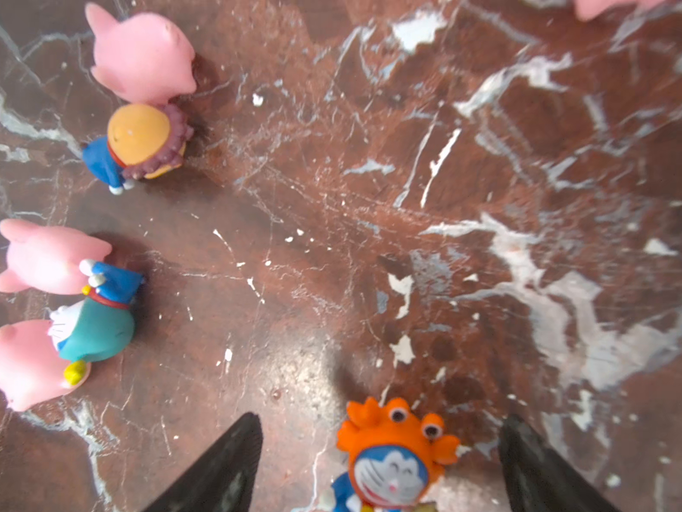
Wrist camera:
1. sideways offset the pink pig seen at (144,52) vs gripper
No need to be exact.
100 millimetres left
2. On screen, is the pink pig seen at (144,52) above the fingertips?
yes
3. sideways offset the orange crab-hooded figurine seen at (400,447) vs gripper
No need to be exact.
9 millimetres right
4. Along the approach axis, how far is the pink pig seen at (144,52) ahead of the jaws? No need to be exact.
93 millimetres
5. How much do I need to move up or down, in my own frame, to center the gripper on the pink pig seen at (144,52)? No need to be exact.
106 millimetres up
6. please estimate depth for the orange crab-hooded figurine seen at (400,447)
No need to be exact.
93 millimetres
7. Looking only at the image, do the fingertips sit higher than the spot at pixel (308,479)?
yes
